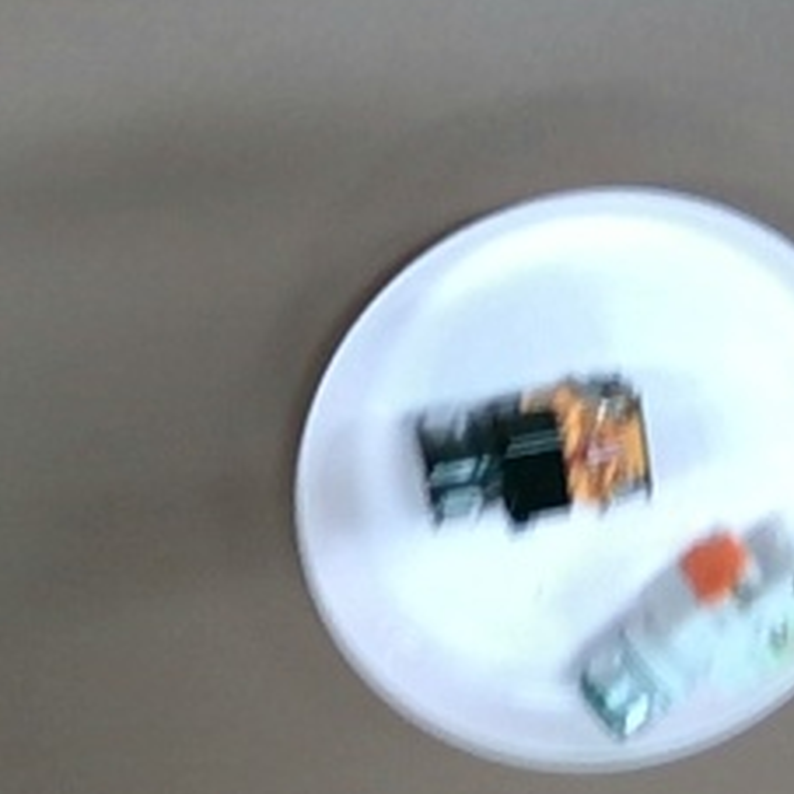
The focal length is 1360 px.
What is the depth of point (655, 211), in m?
0.398
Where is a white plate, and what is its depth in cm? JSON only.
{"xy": [662, 292], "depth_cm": 40.8}
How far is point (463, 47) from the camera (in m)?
0.392
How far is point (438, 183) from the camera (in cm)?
40.3
